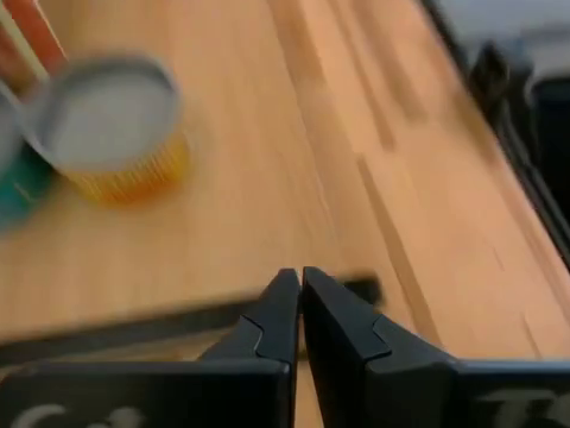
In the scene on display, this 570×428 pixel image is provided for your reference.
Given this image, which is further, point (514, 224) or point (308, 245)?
point (514, 224)

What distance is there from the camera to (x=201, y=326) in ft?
0.493

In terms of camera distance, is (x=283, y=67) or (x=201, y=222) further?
(x=283, y=67)

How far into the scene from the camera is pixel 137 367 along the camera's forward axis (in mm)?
34

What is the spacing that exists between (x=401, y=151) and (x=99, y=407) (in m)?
0.376

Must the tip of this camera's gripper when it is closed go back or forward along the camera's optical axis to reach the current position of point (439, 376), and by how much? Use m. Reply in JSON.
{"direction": "back", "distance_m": 0.071}

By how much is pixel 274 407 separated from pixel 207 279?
0.130m

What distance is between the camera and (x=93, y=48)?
0.735 feet

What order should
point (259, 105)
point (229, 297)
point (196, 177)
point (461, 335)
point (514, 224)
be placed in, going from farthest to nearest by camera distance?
point (514, 224) → point (461, 335) → point (259, 105) → point (196, 177) → point (229, 297)

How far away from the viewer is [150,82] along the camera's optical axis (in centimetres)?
17.8

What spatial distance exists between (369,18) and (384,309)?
1.142 ft

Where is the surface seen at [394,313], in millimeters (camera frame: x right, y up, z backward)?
(86, -78, -307)

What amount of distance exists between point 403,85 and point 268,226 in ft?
1.021

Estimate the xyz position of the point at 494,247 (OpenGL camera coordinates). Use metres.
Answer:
(0.179, -0.029, -0.339)

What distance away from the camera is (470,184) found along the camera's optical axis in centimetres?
36.7

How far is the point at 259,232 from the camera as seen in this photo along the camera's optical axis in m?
0.175

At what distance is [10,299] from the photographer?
0.153 meters

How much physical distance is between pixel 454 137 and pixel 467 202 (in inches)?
2.89

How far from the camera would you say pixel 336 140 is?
1.250 ft

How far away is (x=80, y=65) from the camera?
0.561ft

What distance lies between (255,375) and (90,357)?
0.442ft

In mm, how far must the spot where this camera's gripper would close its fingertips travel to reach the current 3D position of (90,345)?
92

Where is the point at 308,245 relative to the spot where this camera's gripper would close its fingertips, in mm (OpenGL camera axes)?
(7, 6, -64)

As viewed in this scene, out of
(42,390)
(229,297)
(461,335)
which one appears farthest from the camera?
(461,335)

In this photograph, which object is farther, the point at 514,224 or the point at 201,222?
the point at 514,224

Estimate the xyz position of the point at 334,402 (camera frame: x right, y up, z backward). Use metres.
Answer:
(0.010, -0.037, -0.075)

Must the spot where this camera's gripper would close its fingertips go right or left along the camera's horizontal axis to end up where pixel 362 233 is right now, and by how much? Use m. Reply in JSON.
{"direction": "right", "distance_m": 0.063}
